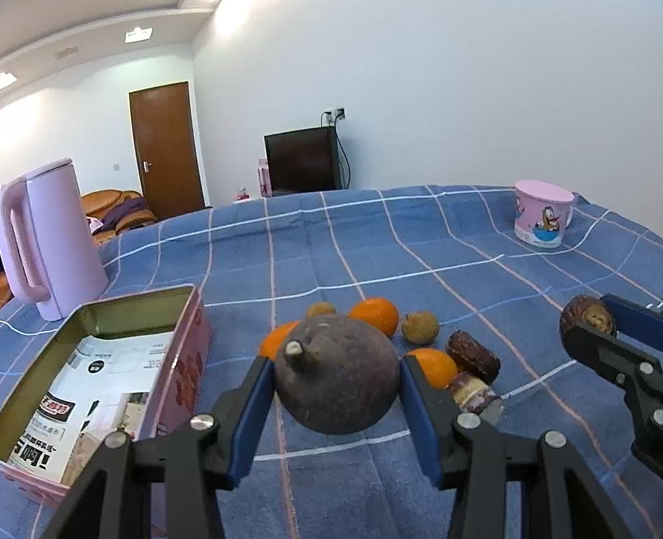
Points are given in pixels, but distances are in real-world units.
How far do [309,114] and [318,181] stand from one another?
520 millimetres

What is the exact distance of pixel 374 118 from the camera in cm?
145.3

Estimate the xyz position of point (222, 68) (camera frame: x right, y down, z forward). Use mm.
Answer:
(-1176, -2183, 2625)

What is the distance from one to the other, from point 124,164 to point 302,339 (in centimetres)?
434.5

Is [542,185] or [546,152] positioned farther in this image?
[546,152]

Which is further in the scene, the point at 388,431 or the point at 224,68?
the point at 224,68

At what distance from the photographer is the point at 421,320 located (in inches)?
8.60

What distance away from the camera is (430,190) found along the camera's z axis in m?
0.474

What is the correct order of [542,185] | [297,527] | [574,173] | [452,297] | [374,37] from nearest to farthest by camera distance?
[297,527]
[452,297]
[542,185]
[574,173]
[374,37]

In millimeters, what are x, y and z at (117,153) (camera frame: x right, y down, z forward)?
(-2797, -1560, 3069)

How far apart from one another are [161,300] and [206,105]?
3.921m

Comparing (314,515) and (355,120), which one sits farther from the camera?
(355,120)

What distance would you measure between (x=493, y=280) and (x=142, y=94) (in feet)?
14.944

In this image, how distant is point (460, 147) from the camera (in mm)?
1148

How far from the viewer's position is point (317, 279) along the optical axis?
1.103 ft

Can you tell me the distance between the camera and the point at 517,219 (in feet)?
1.349

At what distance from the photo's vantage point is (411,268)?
0.344 metres

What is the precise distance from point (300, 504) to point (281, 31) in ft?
8.238

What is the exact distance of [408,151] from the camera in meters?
1.377

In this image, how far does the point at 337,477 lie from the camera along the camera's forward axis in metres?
0.129

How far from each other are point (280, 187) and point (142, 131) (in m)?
2.764

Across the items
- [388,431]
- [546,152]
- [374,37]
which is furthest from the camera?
[374,37]

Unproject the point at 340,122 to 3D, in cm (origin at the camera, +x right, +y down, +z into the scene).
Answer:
(5.1, -87.3, 165.8)
